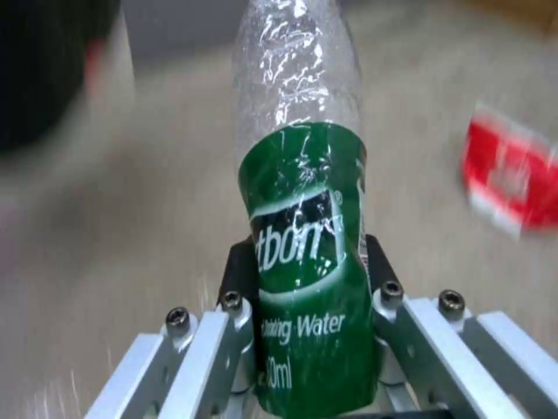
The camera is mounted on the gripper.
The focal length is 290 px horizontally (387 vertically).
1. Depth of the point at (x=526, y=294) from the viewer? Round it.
14 inches
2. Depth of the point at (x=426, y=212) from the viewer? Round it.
17 inches
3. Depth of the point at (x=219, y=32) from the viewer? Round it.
28 inches
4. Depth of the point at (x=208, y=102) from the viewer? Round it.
23 inches
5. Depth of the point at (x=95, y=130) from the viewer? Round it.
21 inches
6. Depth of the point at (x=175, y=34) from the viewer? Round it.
26 inches
